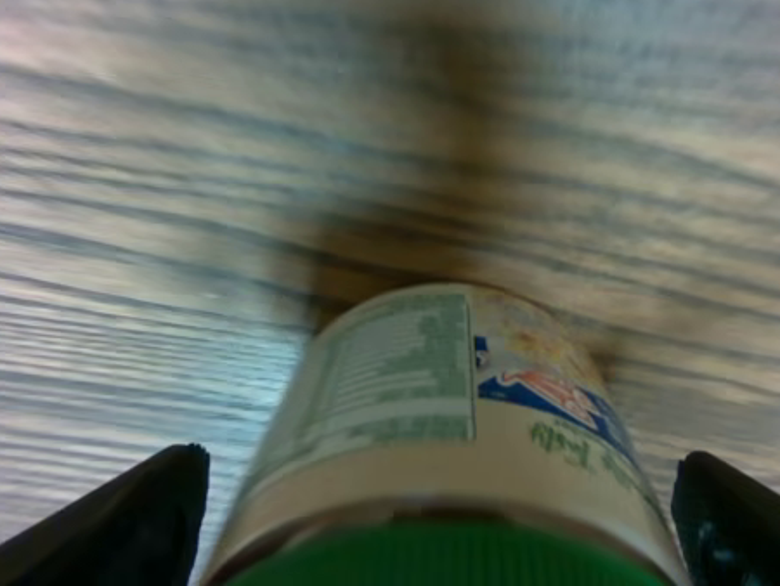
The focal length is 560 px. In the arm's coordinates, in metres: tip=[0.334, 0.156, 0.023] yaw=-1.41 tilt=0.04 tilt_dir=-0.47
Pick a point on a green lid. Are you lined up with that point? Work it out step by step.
Green lid: at (432, 553)
Spot straight below the gripper: (440, 382)
Offset right in the image ≈ -0.002 m
Offset up in the image ≈ 0.019 m (as if seen from straight overhead; perspective puts the point's pixel below the landing spot)
Image right, in the arm's axes = (cos(yaw), sin(yaw)) = (cos(-1.41), sin(-1.41)) = (0.160, -0.987)
Image up, in the arm's axes = (-sin(yaw), cos(yaw)) = (0.987, 0.160)
Move = offset right × image right + offset up × image up = -0.002 × (0.160, -0.987) + 0.019 × (0.987, 0.160) = (0.018, 0.005) m
New position = tip + move = (0.334, 0.156) + (0.018, 0.005) = (0.352, 0.161) m
Length of the move = √(0.018² + 0.005²) = 0.019 m
Lined up (within 0.02 m)? 0.019 < 0.02, so yes
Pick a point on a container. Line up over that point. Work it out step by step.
Container: at (446, 458)
Spot straight below the gripper: (440, 382)
Offset right in the image ≈ -0.001 m
Offset up in the image ≈ 0.021 m (as if seen from straight overhead; perspective puts the point's pixel below the landing spot)
Image right, in the arm's axes = (cos(yaw), sin(yaw)) = (cos(-1.41), sin(-1.41)) = (0.160, -0.987)
Image up, in the arm's axes = (-sin(yaw), cos(yaw)) = (0.987, 0.160)
Move = offset right × image right + offset up × image up = -0.001 × (0.160, -0.987) + 0.021 × (0.987, 0.160) = (0.021, 0.004) m
New position = tip + move = (0.334, 0.156) + (0.021, 0.004) = (0.355, 0.160) m
Length of the move = √(0.021² + 0.004²) = 0.021 m
Lined up already (within 0.02 m)? 0.021 ≥ 0.02, so no
